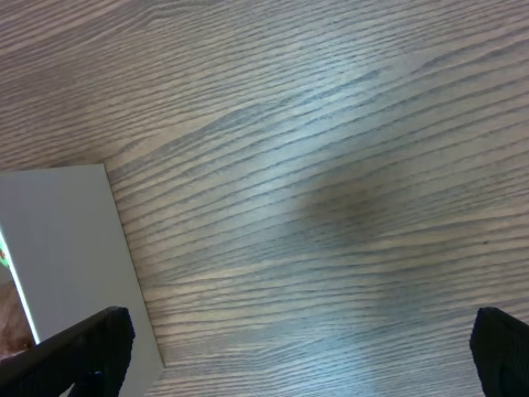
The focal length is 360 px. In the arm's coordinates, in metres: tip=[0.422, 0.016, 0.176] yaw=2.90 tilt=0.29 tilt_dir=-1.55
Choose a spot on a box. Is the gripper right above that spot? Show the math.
Box: pixel (49, 205)
Going straight down, the gripper lands at: (317, 207)
Gap right in the image: about -0.168 m
Gap up in the image: about 0.010 m
Image right, in the arm's axes = (cos(yaw), sin(yaw)) = (cos(2.90), sin(2.90)) = (-0.971, 0.239)
Image up, in the arm's axes = (-sin(yaw), cos(yaw)) = (-0.239, -0.971)
Move = gap right * image right + gap up * image up = -0.168 * (-0.971, 0.239) + 0.010 * (-0.239, -0.971) = (0.161, -0.050) m
Target = tip + move = (0.422, 0.016) + (0.161, -0.050) = (0.583, -0.034) m
Length of the move = sqrt(0.161^2 + (-0.050)^2) = 0.169 m
Lined up (within 0.02 m)? 0.169 >= 0.02, so no
